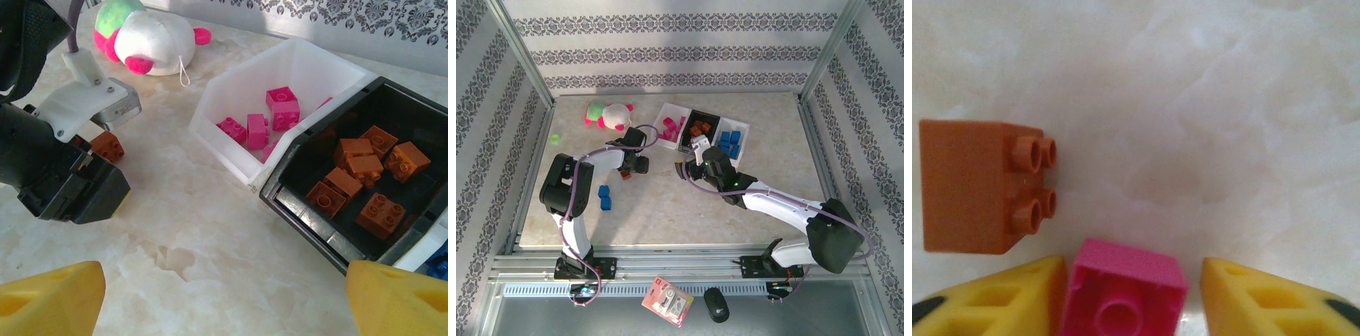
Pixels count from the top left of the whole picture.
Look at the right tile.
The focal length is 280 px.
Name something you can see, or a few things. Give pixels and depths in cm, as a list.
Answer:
- orange-brown lego (975, 185): 6.3 cm
- magenta-pink lego (1126, 294): 7.6 cm

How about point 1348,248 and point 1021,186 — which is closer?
point 1021,186

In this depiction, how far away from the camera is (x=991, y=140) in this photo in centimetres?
6.2

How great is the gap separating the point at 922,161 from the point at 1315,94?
0.386 feet

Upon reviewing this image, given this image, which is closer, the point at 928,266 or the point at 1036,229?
the point at 1036,229

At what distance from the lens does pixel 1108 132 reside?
0.094 meters

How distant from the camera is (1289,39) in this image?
9.1cm

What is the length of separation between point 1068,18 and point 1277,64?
72 millimetres

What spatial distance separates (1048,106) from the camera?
9.3 centimetres

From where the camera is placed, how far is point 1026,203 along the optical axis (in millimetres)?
72

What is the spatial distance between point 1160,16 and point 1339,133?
0.073 m

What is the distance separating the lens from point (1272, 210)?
0.097m

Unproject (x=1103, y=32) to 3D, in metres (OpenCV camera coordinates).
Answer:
(-0.009, -0.045, 0.091)

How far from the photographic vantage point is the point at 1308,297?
6.5 centimetres

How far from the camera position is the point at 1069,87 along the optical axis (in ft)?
0.303

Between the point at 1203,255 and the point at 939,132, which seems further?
the point at 1203,255

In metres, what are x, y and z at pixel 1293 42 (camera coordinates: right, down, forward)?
(0.055, -0.043, 0.092)
